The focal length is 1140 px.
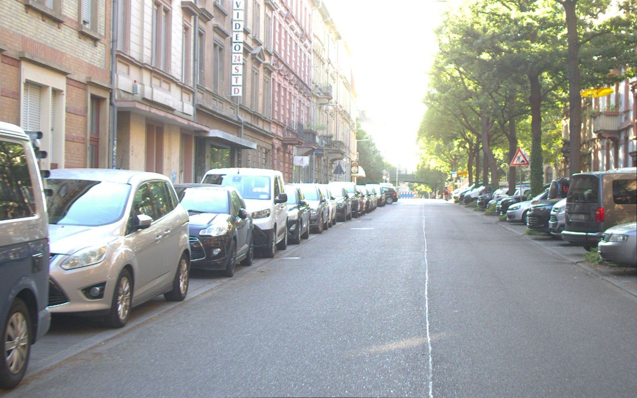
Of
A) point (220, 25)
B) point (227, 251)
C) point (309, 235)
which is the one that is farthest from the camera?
point (220, 25)

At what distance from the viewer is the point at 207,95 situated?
42.5 metres

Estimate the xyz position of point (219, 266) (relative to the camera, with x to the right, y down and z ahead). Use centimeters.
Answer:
(-151, 111, 1774)

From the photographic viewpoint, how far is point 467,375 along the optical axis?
9.34m

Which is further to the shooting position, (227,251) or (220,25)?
(220,25)

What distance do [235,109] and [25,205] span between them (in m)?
39.8

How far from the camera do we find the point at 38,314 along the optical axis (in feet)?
28.2

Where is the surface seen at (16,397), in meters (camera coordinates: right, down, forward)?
(-2.16, 1.45, 8.16)

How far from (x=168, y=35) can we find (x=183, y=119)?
279 centimetres

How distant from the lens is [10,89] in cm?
2254

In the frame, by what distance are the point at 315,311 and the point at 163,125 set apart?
2312 centimetres

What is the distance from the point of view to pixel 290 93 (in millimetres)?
67202

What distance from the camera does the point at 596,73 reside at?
134ft

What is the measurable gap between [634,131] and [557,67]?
2441 centimetres

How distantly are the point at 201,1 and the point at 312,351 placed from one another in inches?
1258

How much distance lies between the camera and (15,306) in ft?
26.1

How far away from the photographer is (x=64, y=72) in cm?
2577

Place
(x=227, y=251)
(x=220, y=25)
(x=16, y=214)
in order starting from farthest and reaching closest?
(x=220, y=25) → (x=227, y=251) → (x=16, y=214)

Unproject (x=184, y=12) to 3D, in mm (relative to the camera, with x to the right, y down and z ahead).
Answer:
(-4376, -6028, 37859)

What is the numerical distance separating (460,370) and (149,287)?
4209mm

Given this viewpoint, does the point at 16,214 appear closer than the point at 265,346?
Yes

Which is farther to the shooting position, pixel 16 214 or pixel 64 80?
pixel 64 80

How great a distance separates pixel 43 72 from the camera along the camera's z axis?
24.5 meters
